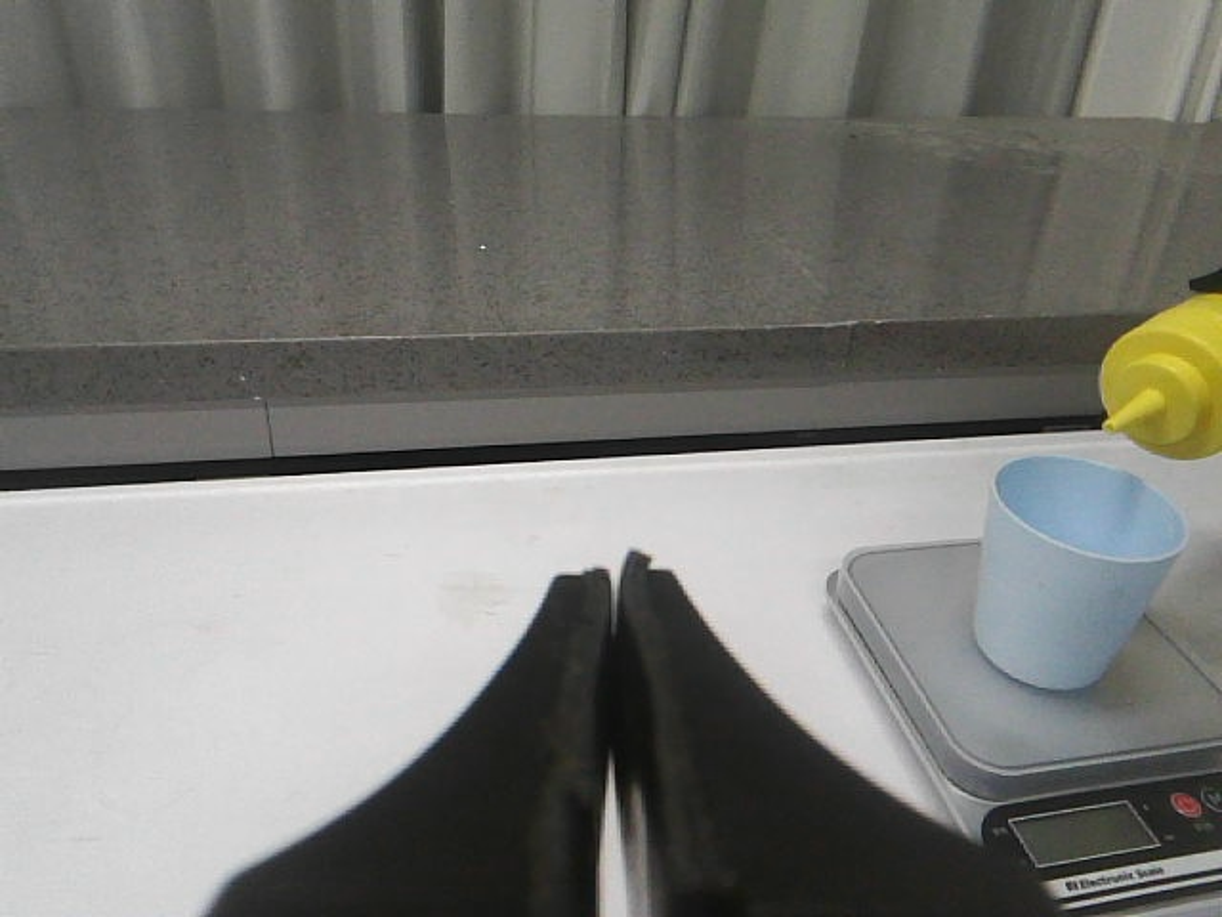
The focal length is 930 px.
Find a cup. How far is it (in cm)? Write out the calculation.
Position in the image: (1083, 591)
Edges: (997, 665), (1115, 469)
Apparent size = √((1115 - 997)² + (665 - 469)²) = 229 px
Real size ≈ 10.0 cm
Distance from the camera = focal length · real size / apparent size = 930 · 10.0 / 229 = 40.6 cm
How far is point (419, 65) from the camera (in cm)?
108.8
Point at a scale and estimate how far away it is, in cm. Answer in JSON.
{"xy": [1093, 784], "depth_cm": 38.7}
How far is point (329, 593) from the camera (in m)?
0.506
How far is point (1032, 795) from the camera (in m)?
0.383
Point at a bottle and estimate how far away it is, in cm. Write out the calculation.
Position in the image: (1159, 377)
Edges: (1160, 314), (1160, 453)
Apparent size = 453 - 314 = 139 px
Real size ≈ 6.1 cm
Distance from the camera = focal length · real size / apparent size = 930 · 6.1 / 139 = 40.8 cm
